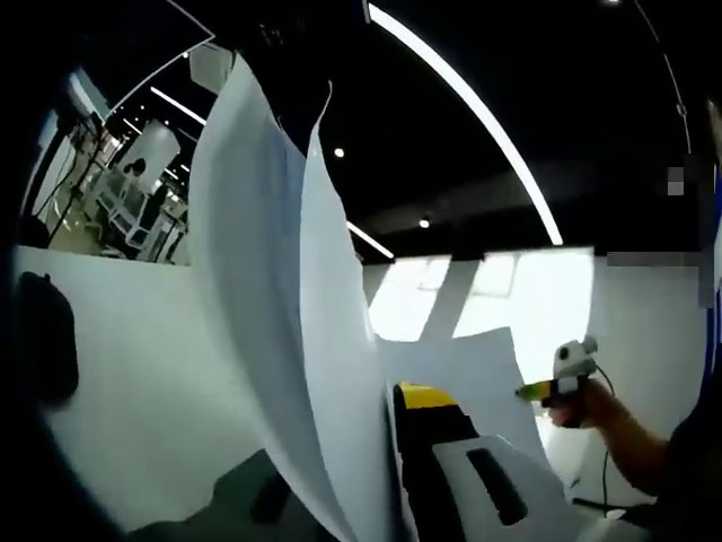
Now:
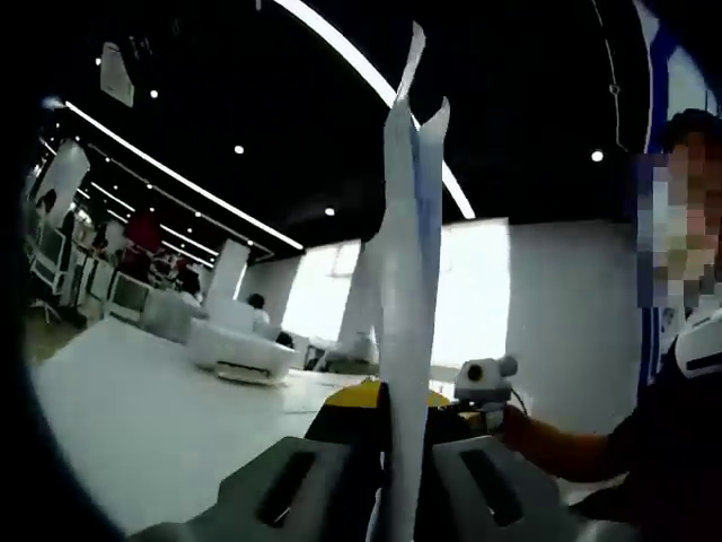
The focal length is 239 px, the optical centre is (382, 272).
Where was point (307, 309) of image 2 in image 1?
[391, 316]
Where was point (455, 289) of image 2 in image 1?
[536, 314]
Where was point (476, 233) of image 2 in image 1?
[562, 259]
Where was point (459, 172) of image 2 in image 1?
[550, 195]
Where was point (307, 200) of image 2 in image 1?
[401, 209]
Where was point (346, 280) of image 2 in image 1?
[432, 294]
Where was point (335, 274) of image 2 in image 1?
[423, 287]
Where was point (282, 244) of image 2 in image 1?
[373, 250]
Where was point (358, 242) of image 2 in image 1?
[448, 257]
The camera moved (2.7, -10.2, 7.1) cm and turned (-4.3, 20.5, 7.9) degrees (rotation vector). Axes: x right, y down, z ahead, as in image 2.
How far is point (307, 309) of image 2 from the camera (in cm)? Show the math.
Match in image 1: (391, 316)
Lens distortion: small
With the camera's turn undone = (391, 316) rotated by (4.3, -20.5, -7.9) degrees = (309, 304)
Shift in y = 304 − 309 = -5 px, too small to triangulate
Depth by eye ≈ 420.3 cm
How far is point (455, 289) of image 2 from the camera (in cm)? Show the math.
Match in image 1: (536, 314)
Lens distortion: too large to triangulate
Depth by eye ≈ 280.0 cm
